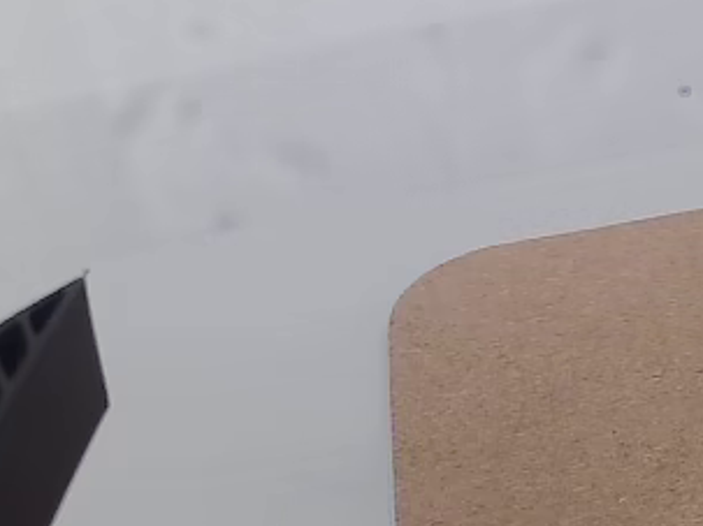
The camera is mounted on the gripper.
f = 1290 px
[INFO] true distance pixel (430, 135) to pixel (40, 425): 70.0 centimeters
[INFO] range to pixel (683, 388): 38.3 centimeters
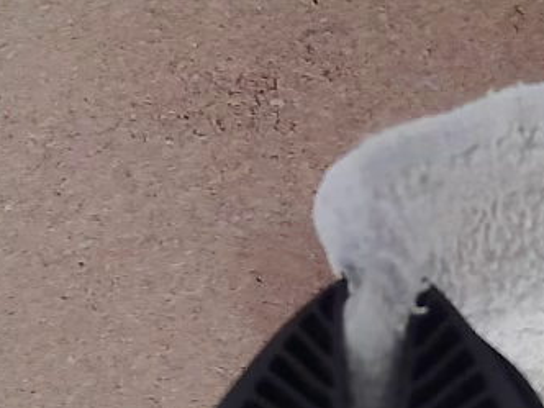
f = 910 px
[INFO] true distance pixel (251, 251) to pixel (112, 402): 4.8 centimeters
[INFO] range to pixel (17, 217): 21.0 centimeters
